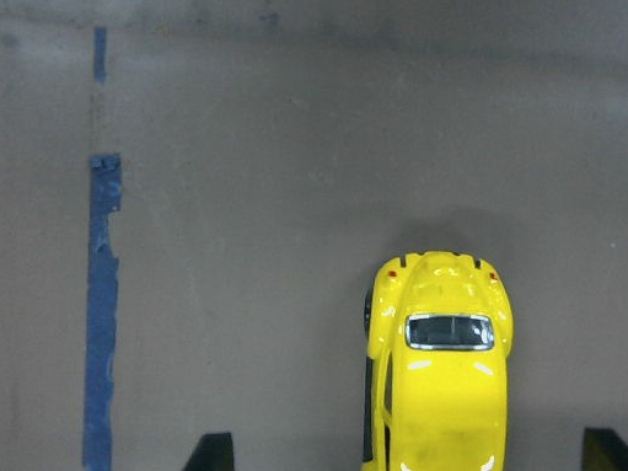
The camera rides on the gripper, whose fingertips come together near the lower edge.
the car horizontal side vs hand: right
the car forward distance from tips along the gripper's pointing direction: 16 mm
